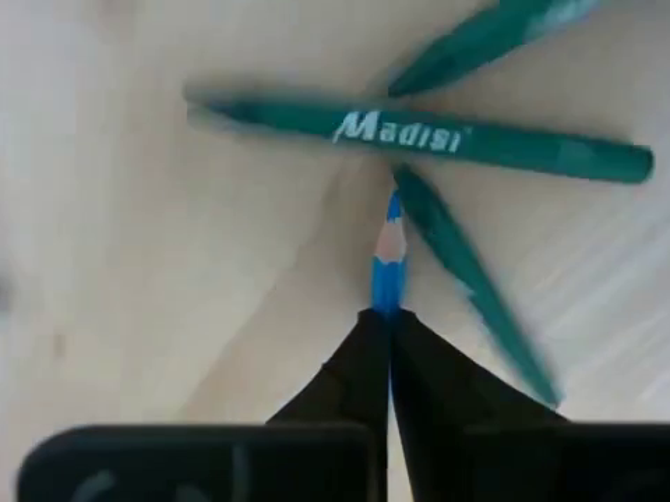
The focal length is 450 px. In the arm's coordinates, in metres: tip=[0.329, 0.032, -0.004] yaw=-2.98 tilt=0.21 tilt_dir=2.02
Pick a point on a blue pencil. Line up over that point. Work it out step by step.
Blue pencil: pixel (384, 265)
Spot straight below the gripper: (386, 320)
Error right in the image ≈ -0.002 m
Error up in the image ≈ 0.020 m
Image right, in the arm's axes = (cos(yaw), sin(yaw)) = (cos(-2.98), sin(-2.98)) = (-0.987, -0.161)
Image up, in the arm's axes = (-sin(yaw), cos(yaw)) = (0.161, -0.987)
Move = error right × image right + error up × image up = -0.002 × (-0.987, -0.161) + 0.020 × (0.161, -0.987) = (0.005, -0.019) m
Goal = tip + move = (0.329, 0.032) + (0.005, -0.019) = (0.334, 0.013) m
Distance to move = √(0.005² + (-0.019)²) = 0.01965 m
Lined up before moving (within 0.02 m)? 0.01965 < 0.02, so yes
